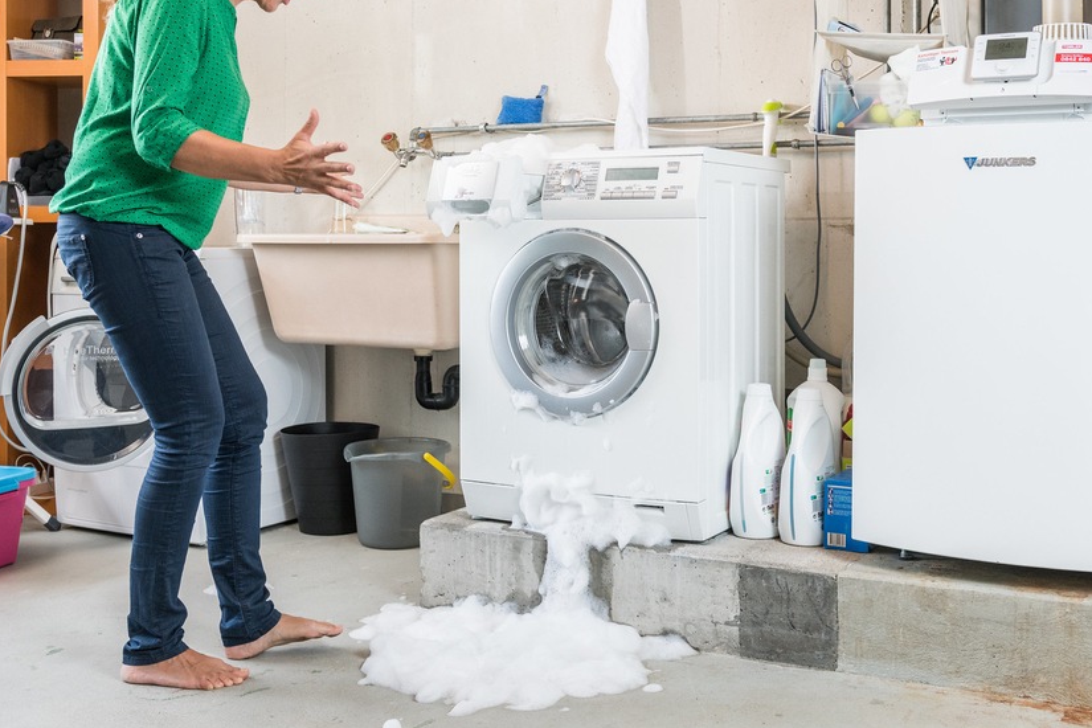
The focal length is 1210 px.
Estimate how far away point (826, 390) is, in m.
2.666
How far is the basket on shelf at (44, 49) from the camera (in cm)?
408.6
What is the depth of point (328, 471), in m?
3.488
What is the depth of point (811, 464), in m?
2.523
